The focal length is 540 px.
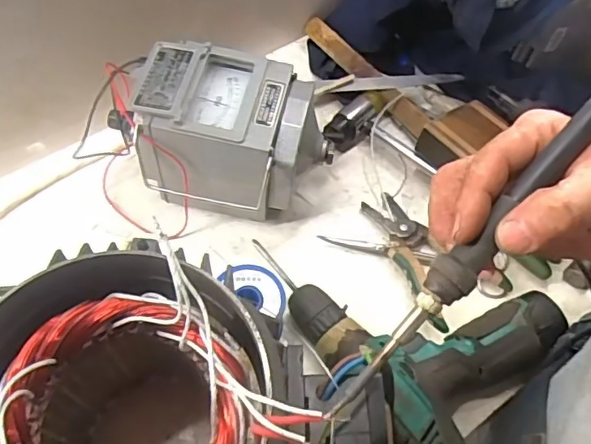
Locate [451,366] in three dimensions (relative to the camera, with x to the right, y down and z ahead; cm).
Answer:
(13.1, 12.1, 45.0)

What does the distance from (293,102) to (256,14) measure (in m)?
0.24

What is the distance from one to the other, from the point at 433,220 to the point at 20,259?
42.0 cm

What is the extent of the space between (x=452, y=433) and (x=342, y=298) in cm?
16.4

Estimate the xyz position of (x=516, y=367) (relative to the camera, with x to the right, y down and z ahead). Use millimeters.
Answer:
(191, 126, 464)

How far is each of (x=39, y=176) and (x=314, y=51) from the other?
35.1 centimetres

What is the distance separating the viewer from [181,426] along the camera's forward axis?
0.45 metres

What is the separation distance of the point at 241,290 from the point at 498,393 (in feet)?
0.80

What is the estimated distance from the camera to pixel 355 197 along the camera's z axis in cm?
58.1

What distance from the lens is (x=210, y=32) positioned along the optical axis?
665 mm

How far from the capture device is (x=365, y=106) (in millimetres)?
608

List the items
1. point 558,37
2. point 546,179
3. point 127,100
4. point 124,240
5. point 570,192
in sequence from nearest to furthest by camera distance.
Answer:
point 570,192 < point 546,179 < point 127,100 < point 124,240 < point 558,37

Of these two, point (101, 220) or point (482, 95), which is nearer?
point (101, 220)

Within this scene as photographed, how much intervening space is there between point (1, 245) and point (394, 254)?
15.15 inches

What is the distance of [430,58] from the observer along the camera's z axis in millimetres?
672

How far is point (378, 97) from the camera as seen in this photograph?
0.62 m

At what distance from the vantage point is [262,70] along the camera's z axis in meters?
0.48

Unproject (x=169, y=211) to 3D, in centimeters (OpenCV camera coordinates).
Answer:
(-12.9, -1.0, 54.9)

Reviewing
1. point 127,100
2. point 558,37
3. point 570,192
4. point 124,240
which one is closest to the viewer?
point 570,192

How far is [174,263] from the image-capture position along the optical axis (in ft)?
0.97

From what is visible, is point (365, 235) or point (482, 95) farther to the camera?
point (482, 95)

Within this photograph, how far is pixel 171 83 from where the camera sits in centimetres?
45.9

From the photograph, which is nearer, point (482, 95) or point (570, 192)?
point (570, 192)
